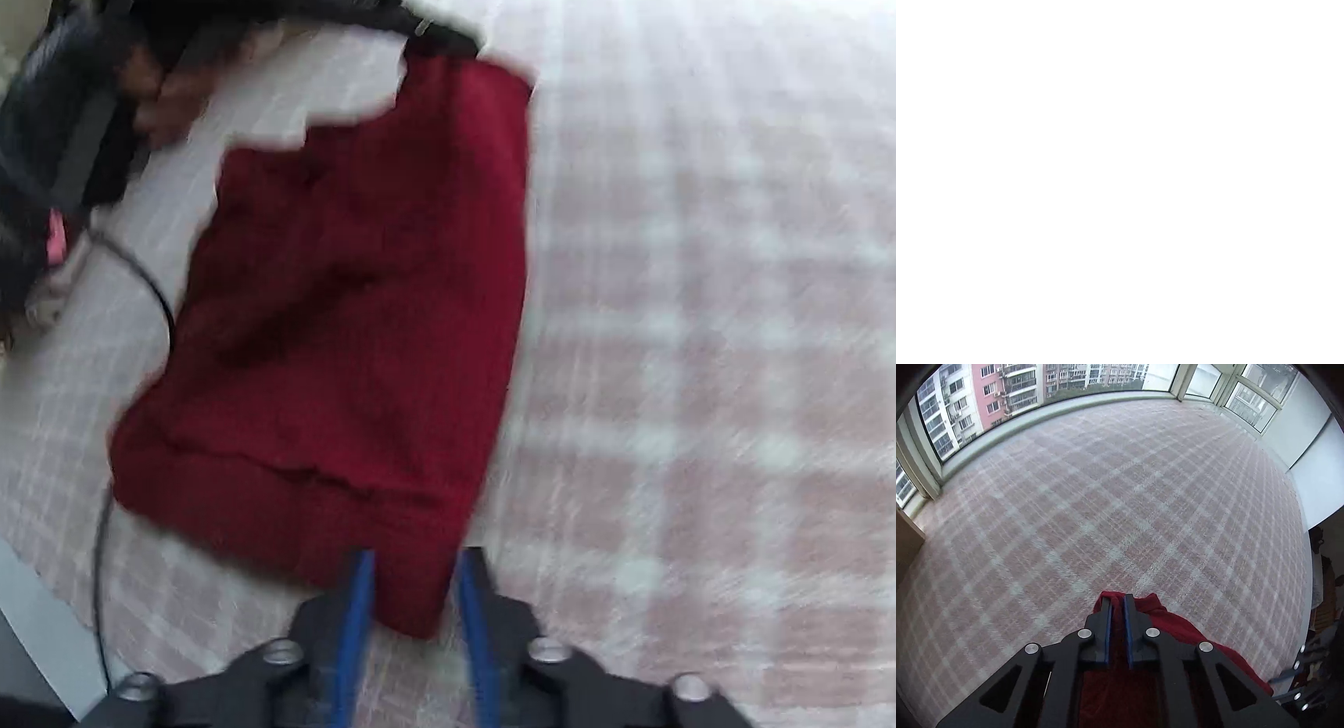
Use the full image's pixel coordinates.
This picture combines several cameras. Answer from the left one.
| depth reading for the spot at pixel 548,414 (cm) | 17.5 |
| estimated depth of the pink-and-white checked cloth at pixel 763,383 (cm) | 14.7 |
| the spot at pixel 215,272 depth value (cm) | 22.9 |
| lens-to-spot at pixel 804,639 distance (cm) | 10.3 |
| front-most of the spot at pixel 466,210, the spot at pixel 606,210 | spot at pixel 466,210 |
| the spot at pixel 266,347 z distance from camera (cm) | 19.9 |
